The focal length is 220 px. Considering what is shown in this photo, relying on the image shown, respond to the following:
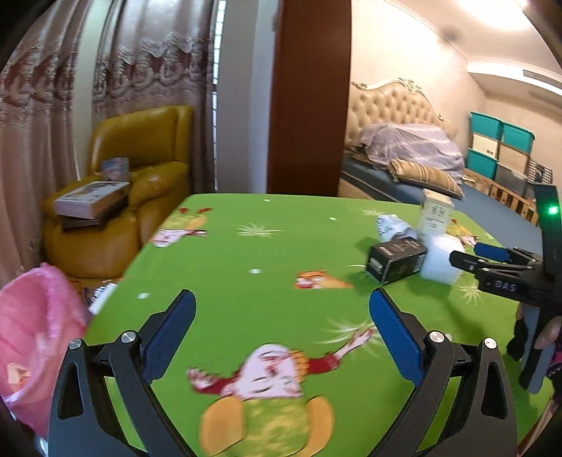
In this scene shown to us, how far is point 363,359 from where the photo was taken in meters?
0.16

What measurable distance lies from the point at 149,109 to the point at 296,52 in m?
1.36

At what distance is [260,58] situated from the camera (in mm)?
1102

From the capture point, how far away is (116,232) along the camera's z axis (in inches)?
28.58

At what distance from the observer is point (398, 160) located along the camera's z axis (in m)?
1.35

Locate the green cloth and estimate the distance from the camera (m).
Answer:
(266, 281), 0.251 m

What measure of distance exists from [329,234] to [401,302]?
0.17 metres

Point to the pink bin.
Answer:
(33, 337)

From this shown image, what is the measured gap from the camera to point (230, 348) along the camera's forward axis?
0.558 ft

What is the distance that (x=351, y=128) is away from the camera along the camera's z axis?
1742mm

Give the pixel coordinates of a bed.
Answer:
(403, 154)

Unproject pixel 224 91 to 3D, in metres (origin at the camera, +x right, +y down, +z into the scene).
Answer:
(-0.391, -0.936, 1.191)

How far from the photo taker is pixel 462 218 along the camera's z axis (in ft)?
1.54

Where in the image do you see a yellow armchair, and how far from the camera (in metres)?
(133, 196), 0.770 metres

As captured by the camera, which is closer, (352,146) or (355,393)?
(355,393)

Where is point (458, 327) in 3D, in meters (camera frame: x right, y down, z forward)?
(0.208, 0.114, 0.175)

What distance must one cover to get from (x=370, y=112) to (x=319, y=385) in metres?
2.16

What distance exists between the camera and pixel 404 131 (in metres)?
1.46

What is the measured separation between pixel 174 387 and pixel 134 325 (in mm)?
86

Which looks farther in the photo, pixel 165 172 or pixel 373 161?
pixel 373 161

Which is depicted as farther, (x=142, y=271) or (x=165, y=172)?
(x=165, y=172)
